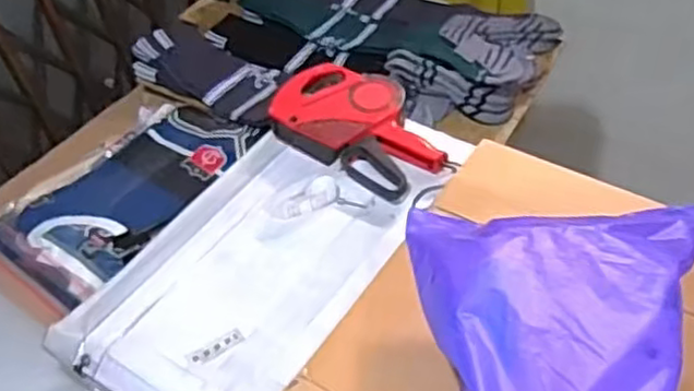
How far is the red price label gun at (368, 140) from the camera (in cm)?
89.4
